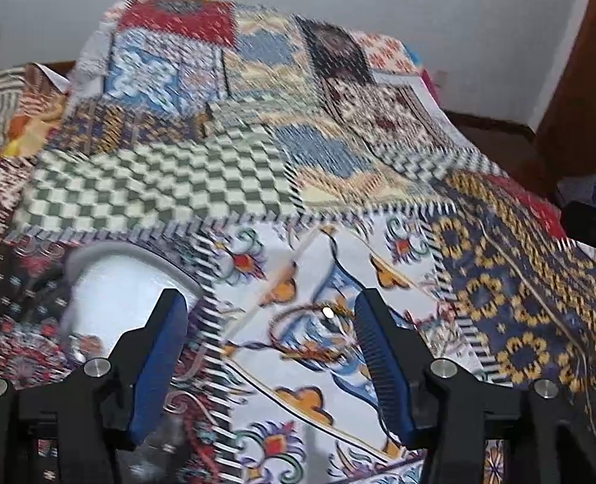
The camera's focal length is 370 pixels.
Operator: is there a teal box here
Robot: no
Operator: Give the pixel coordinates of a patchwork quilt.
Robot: (330, 190)
